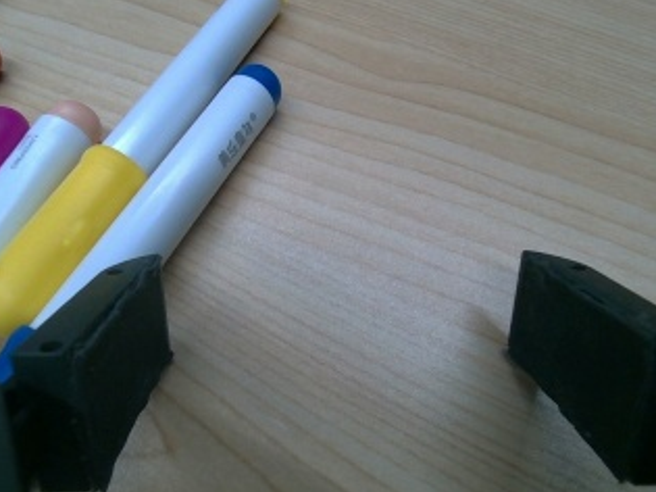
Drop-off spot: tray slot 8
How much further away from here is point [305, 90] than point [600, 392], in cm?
7.1
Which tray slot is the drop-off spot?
The drop-off spot is tray slot 8.
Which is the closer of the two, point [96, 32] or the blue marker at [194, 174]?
blue marker at [194, 174]
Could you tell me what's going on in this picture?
A few white-bodied markers with colourful ends lie on a light wood-grain surface, with dark gripper jaws at either side.
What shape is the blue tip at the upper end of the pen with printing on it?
Rounded, like a dome
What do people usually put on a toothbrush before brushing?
Toothpaste
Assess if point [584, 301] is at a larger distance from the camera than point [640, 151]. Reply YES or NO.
NO
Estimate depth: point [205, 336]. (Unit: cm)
10.2
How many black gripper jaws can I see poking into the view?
Two
